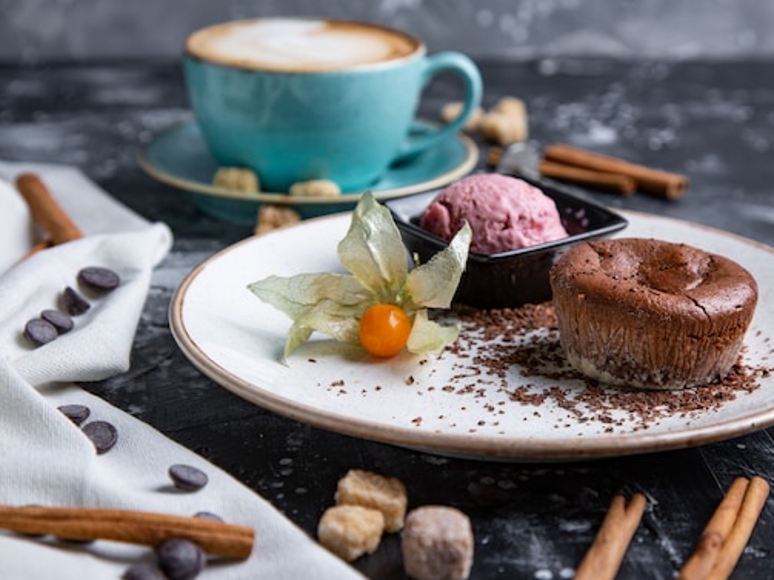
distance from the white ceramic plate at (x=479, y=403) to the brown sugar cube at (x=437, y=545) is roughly 0.09 m
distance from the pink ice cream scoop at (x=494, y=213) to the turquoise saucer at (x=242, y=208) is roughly 0.16 m
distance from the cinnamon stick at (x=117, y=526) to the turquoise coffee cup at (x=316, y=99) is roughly 0.31 m
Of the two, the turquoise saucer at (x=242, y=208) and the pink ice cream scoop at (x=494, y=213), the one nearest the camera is the pink ice cream scoop.
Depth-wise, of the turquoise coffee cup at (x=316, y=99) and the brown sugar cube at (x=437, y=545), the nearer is the brown sugar cube.
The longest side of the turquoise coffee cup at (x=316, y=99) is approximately 0.13 m.
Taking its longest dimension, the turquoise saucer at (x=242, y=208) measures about 0.16 m.
